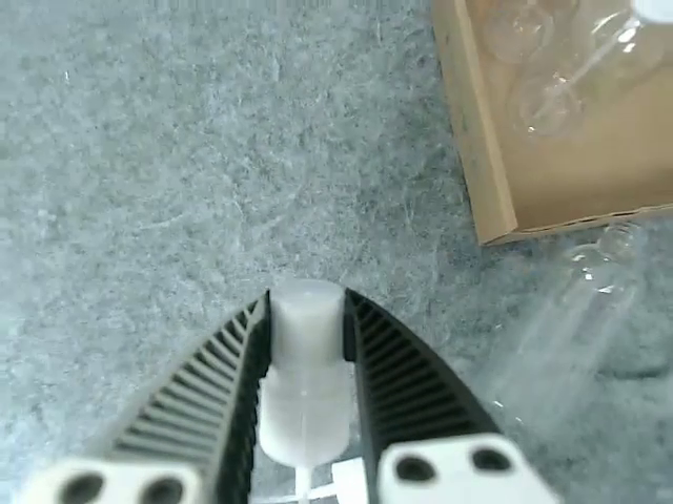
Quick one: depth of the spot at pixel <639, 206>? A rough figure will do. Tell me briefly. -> The distance between the lens and the spot at pixel <639, 206> is 10 inches.
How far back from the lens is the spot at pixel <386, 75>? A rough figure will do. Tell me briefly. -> Looking through the camera, the spot at pixel <386, 75> is about 10 inches away.
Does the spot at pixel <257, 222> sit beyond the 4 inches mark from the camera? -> Yes
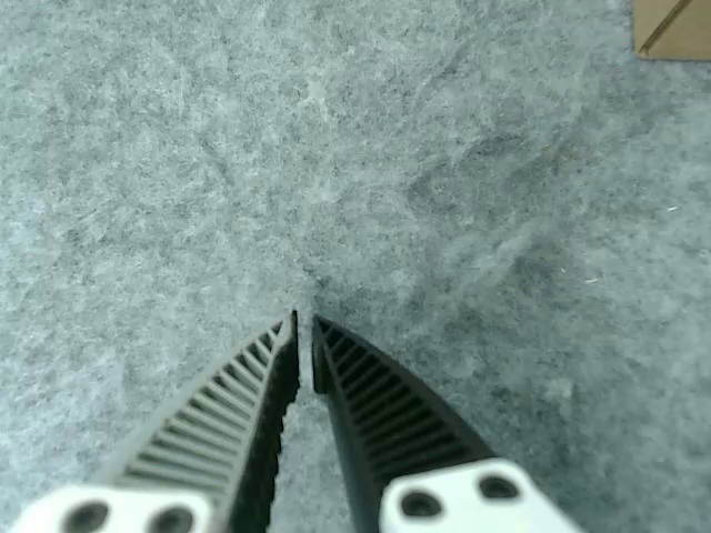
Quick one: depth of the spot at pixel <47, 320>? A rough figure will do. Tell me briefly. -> The distance between the lens and the spot at pixel <47, 320> is 6 inches.
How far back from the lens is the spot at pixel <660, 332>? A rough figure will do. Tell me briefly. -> Looking through the camera, the spot at pixel <660, 332> is about 6 inches away.
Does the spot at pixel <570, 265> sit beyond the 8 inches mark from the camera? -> No
